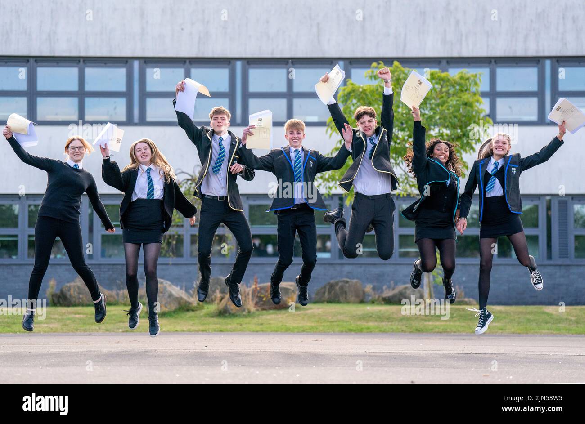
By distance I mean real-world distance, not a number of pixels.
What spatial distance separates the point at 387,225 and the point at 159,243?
3.13 m

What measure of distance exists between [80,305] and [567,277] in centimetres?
1517

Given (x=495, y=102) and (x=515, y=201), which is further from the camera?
(x=495, y=102)

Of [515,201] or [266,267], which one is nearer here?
[515,201]

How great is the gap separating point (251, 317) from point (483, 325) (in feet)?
33.5

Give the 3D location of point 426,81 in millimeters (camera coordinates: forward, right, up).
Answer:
(9406, 1711, 1663)

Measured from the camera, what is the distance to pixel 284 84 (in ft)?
78.4

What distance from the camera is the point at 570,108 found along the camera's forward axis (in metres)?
9.86

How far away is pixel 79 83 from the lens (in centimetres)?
2370

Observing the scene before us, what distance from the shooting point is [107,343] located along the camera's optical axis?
14.9 metres

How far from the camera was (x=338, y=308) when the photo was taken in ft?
69.4

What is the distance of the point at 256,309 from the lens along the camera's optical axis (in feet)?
68.4

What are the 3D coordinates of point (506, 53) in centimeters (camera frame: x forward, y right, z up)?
(2362, 686, 508)

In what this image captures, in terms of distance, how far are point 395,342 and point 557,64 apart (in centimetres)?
1310

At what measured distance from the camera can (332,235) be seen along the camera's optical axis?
2352cm

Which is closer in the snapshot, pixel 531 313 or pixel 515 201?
pixel 515 201

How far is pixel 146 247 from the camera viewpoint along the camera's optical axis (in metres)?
9.95

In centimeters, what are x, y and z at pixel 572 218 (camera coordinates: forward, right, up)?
(2386, 904, -22)

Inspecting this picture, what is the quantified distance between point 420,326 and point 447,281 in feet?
25.2

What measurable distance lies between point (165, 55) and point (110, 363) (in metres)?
14.3

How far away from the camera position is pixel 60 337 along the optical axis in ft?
54.1
